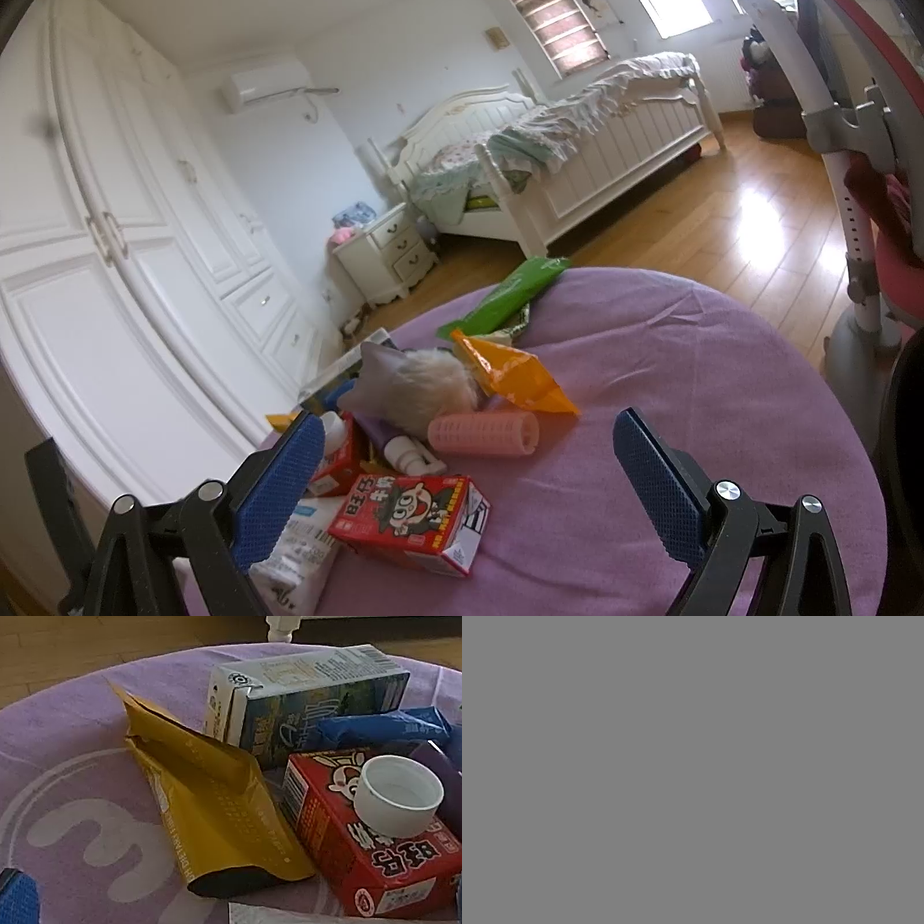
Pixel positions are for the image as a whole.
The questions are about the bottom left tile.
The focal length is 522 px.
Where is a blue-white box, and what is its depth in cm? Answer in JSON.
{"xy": [305, 688], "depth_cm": 26.7}
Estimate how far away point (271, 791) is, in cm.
26.2
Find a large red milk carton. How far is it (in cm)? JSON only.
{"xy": [366, 845], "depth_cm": 20.4}
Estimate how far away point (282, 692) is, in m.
0.261
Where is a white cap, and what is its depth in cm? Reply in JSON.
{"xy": [398, 794], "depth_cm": 22.1}
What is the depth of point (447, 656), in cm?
202.7
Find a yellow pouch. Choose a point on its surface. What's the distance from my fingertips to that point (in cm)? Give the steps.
Where the fingertips would meet: pixel (248, 858), depth ≈ 13.1 cm
Yellow pouch: pixel (215, 812), depth ≈ 23.6 cm
Ahead = object depth - fingertip depth = 23.6 - 13.1 = 10.5 cm
Right of the fingertips ≈ -1.6 cm
Down from the fingertips ≈ 0.6 cm
Distance = sqrt(ahead^2 + right^2 + down^2) = sqrt(10.5^2 + (-1.6)^2 + 0.6^2) = 10.6 cm
